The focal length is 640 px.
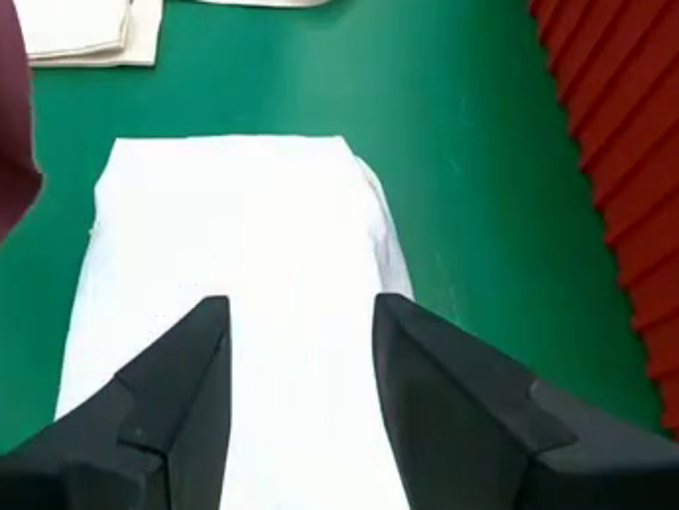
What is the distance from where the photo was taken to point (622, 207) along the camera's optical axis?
47.9 centimetres

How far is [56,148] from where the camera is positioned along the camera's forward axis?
0.47m

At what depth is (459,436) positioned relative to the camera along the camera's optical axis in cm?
7.8

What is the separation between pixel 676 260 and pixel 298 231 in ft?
0.76

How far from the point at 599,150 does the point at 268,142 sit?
0.24 m

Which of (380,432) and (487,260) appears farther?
(487,260)

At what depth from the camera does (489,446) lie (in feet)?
0.23

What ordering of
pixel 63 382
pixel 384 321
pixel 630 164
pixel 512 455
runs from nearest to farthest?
pixel 512 455
pixel 384 321
pixel 63 382
pixel 630 164

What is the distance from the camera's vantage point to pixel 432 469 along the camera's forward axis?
86mm

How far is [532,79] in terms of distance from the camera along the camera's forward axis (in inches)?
21.99

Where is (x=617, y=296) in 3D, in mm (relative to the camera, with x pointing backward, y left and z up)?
(-490, -195, -29)

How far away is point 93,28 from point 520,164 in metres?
0.37

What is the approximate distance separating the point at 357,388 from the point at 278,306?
6.6cm

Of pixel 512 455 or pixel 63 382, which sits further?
pixel 63 382

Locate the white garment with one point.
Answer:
[239, 296]

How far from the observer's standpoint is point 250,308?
38.3 cm

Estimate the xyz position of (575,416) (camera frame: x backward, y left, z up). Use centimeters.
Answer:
(-7.2, -2.4, -1.7)

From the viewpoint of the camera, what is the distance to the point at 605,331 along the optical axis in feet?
1.57
